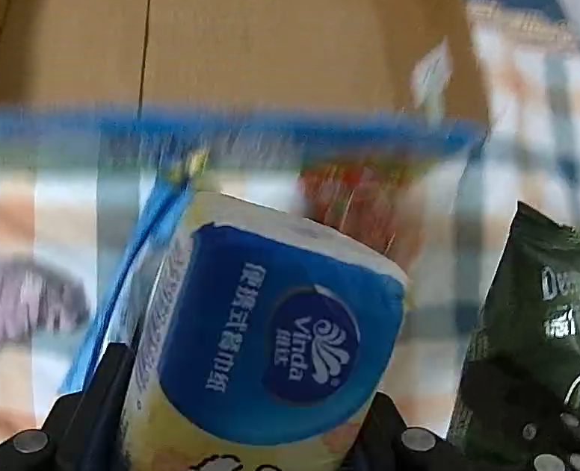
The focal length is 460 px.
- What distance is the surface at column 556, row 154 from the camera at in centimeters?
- 40 cm
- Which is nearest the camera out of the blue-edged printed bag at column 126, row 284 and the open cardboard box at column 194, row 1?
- the blue-edged printed bag
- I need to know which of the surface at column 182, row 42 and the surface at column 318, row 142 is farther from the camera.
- the surface at column 182, row 42
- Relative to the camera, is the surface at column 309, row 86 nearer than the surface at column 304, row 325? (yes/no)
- no
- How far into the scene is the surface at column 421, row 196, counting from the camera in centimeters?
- 35 cm
